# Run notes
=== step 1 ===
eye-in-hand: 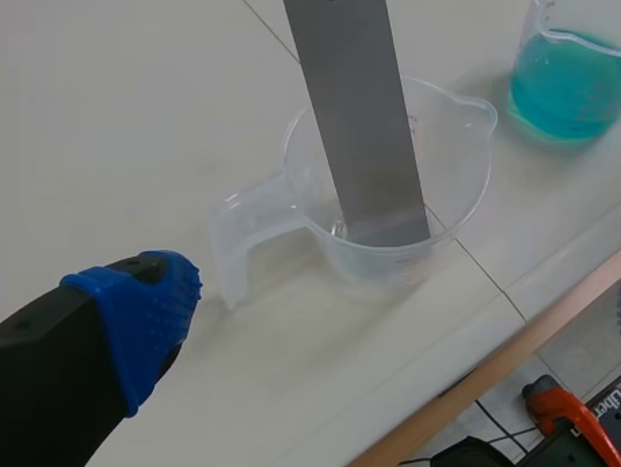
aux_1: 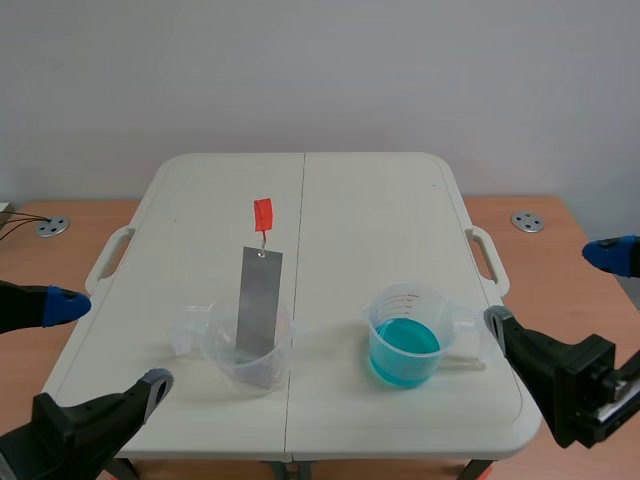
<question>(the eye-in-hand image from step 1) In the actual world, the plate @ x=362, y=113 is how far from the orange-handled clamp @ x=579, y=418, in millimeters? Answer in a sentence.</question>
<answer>Measured point to point, the plate @ x=362, y=113 and the orange-handled clamp @ x=579, y=418 are 347 mm apart.</answer>
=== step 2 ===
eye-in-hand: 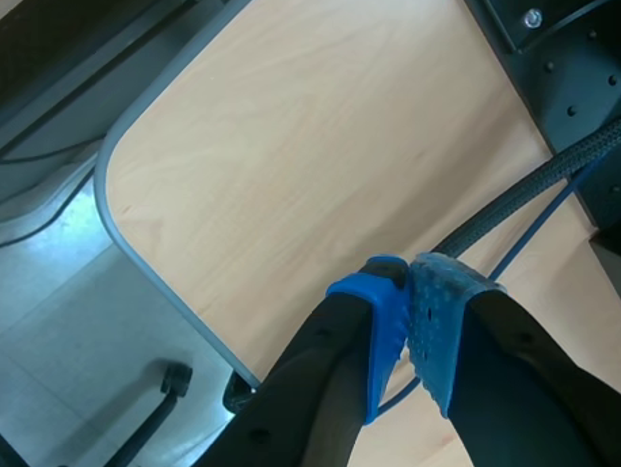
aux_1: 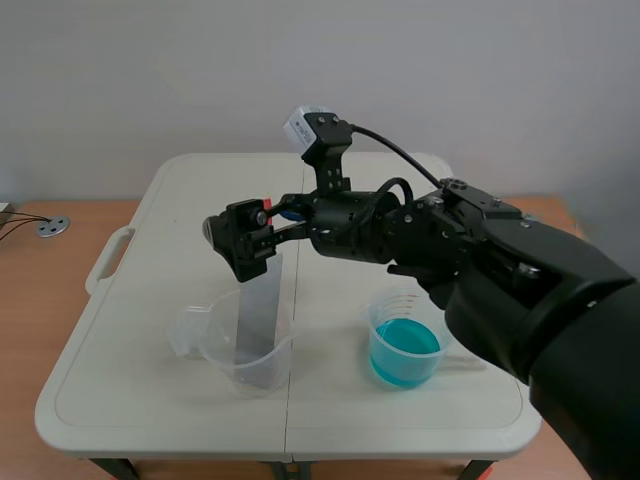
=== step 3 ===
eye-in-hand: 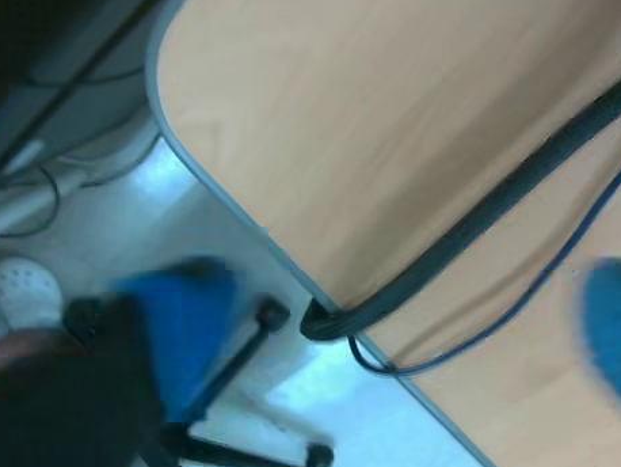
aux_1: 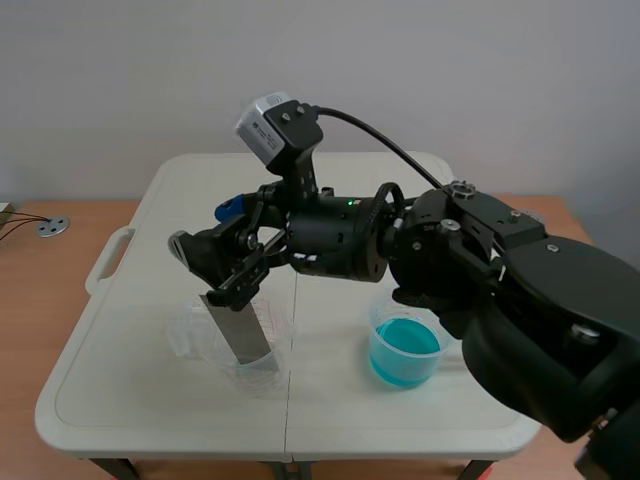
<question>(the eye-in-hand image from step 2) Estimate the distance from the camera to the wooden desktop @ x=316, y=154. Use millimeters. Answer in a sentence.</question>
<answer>The picture puts the wooden desktop @ x=316, y=154 at a depth of 315 mm.</answer>
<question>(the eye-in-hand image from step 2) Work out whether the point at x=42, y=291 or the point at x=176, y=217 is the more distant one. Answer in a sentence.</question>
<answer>When the point at x=42, y=291 and the point at x=176, y=217 are compared by camera distance, the farther is the point at x=42, y=291.</answer>
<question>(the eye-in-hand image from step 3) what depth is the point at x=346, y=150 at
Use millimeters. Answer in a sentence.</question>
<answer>The estimated depth of the point at x=346, y=150 from the camera is 280 mm.</answer>
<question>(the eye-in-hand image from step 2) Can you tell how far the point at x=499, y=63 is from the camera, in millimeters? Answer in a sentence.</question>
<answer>The range from the camera to the point at x=499, y=63 is 306 mm.</answer>
